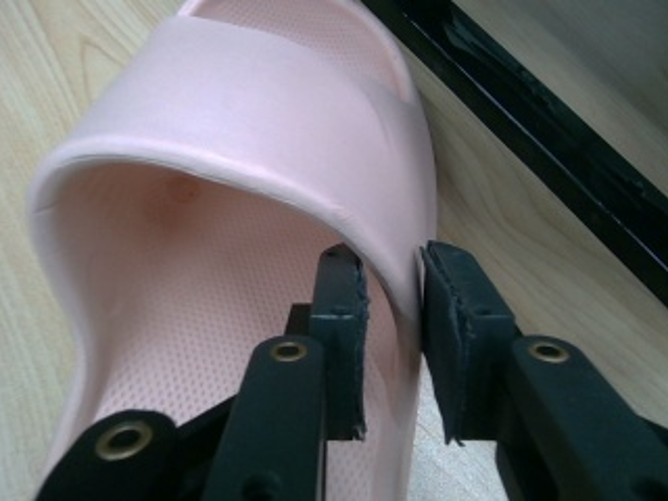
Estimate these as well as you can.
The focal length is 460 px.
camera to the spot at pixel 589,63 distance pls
The camera is 8.6 inches from the spot at pixel 589,63.
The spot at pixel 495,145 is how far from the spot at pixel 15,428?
I'd say 7.9 inches.
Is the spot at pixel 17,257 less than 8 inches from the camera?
yes
